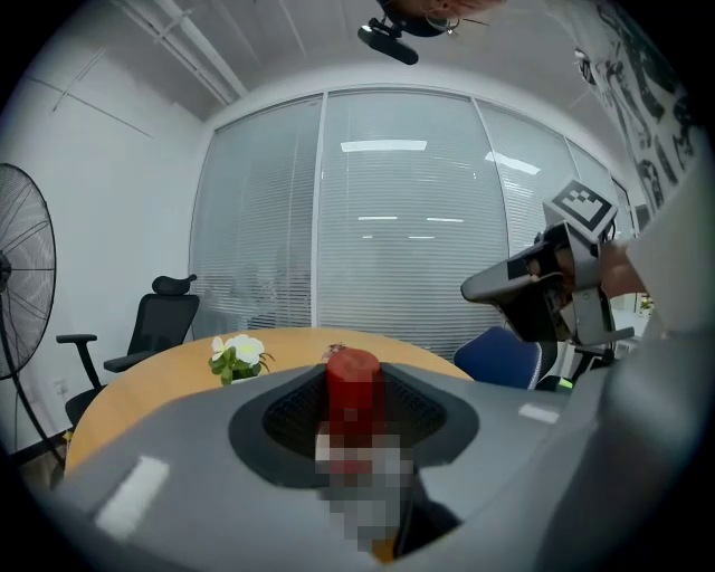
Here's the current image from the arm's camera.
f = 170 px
Tell me if the surface at (406,142) is farther away than the surface at (511,272). Yes or no?
Yes
How do the surface at (479,250) and the surface at (226,197) compare, which is closer to the camera? Use a full sentence.
Of the surface at (226,197) and the surface at (479,250), the one nearer the lens is the surface at (479,250).
Estimate the camera's range to the surface at (348,193). Measure in centimeters. No need to be exact. Tell me briefly.
The depth of the surface at (348,193) is 86 cm.
From this vantage point, how far off is the surface at (389,143)? Measure in centimeters. No need to be exact. Use a full sentence.
The surface at (389,143) has a depth from the camera of 82 cm.
